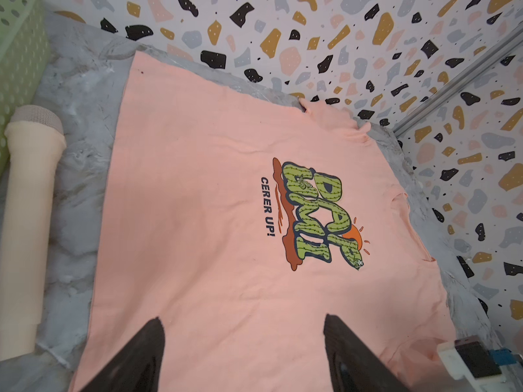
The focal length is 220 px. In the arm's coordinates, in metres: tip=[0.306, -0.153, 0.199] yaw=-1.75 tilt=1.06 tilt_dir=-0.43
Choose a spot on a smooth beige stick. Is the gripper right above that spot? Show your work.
Smooth beige stick: at (37, 143)
Where the gripper would land: (172, 341)
Gap right in the picture: about -0.169 m
Gap up in the picture: about 0.164 m
Picture right, in the arm's axes = (cos(yaw), sin(yaw)) = (cos(-1.75), sin(-1.75)) = (-0.178, -0.984)
Picture up, in the arm's axes = (-sin(yaw), cos(yaw)) = (0.984, -0.178)
Move = gap right * picture right + gap up * picture up = -0.169 * (-0.178, -0.984) + 0.164 * (0.984, -0.178) = (0.191, 0.137) m
New position = tip + move = (0.306, -0.153) + (0.191, 0.137) = (0.497, -0.016) m
Length of the move = sqrt(0.191^2 + 0.137^2) = 0.235 m
Lined up (within 0.02 m)? 0.235 >= 0.02, so no
